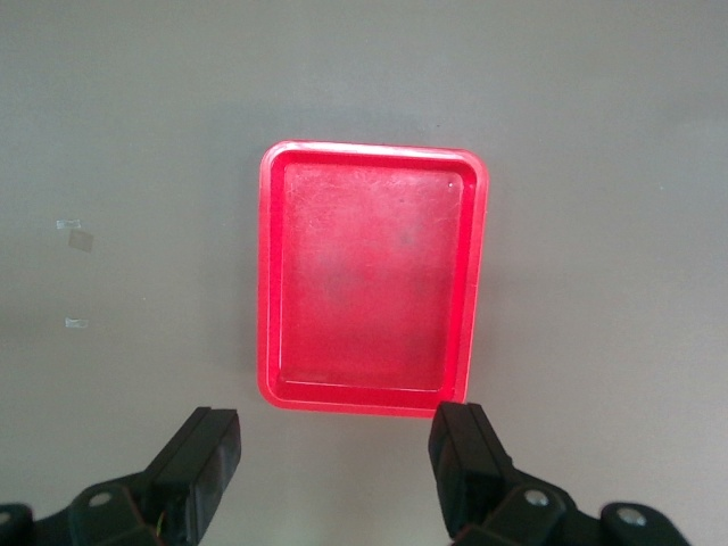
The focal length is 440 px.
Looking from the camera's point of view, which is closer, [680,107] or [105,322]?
[680,107]

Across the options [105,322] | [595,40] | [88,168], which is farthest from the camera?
[105,322]

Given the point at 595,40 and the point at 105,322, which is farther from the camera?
the point at 105,322

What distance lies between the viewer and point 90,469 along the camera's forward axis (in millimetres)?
621

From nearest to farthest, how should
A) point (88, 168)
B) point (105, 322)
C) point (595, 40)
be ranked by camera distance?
point (595, 40)
point (88, 168)
point (105, 322)

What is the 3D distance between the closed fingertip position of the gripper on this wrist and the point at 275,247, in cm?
40.1

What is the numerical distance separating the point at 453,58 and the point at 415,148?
0.11 meters

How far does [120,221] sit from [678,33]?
0.70 metres

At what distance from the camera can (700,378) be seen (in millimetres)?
568

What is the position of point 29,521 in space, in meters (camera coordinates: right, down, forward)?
(-0.077, 0.056, 0.100)

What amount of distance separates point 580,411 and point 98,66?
2.446 feet

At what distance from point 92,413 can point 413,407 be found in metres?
0.44

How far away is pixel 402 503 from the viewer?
0.61 metres

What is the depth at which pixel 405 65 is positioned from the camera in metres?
0.51

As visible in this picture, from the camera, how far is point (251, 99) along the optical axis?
1.714 feet

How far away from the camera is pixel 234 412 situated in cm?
15.6

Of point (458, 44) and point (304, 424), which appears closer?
point (458, 44)

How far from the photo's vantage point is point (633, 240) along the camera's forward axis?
538 mm

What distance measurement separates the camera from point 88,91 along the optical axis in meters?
0.53

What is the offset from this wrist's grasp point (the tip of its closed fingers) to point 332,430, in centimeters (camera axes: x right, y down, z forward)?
(-3.6, 15.2, 43.4)

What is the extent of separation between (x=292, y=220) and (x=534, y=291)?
0.32 metres

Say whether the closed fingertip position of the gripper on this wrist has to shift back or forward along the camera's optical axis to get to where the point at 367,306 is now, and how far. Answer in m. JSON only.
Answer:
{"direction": "forward", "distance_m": 0.400}

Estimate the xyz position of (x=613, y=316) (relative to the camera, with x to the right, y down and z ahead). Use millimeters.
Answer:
(314, 53, 557)

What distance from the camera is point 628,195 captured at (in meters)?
0.53

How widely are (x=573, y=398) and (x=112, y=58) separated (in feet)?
2.35

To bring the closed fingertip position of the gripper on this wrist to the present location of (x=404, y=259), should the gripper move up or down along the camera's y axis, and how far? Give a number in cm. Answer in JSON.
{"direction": "up", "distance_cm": 7.8}

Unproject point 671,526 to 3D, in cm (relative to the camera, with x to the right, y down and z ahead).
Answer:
(6.6, 5.5, 9.5)
